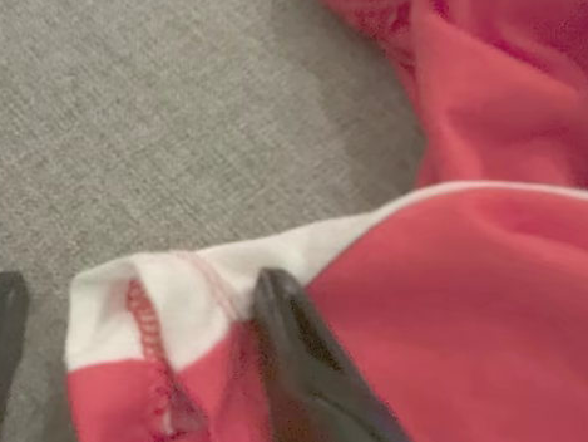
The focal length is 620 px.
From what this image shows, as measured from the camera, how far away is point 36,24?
0.387ft

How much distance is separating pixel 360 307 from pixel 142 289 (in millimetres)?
35

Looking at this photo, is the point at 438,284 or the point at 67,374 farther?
the point at 438,284

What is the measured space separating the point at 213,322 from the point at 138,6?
76 mm

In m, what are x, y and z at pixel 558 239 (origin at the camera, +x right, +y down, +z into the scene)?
(0.039, 0.003, 0.106)

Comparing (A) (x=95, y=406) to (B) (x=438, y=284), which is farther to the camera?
(B) (x=438, y=284)

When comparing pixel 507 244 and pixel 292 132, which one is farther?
pixel 292 132

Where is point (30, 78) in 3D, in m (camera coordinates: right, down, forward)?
(-0.049, -0.028, 0.111)

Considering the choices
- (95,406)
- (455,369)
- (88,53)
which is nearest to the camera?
(95,406)

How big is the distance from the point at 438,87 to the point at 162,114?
4.9 cm

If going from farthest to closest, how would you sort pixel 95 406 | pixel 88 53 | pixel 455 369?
pixel 88 53
pixel 455 369
pixel 95 406

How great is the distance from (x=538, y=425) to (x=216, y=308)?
0.154 feet

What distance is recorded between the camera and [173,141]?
0.377ft

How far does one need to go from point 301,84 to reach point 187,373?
7.1 centimetres

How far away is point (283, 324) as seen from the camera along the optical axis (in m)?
0.094

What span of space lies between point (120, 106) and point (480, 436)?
81 mm

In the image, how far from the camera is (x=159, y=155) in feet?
0.368

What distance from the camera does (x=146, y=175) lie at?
4.28 inches

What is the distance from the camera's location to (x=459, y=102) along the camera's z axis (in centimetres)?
11.6

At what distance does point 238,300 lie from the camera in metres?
0.100

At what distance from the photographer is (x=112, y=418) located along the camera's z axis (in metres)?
0.078

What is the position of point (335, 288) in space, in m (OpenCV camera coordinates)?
(0.006, 0.011, 0.102)

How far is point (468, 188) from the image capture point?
106 millimetres
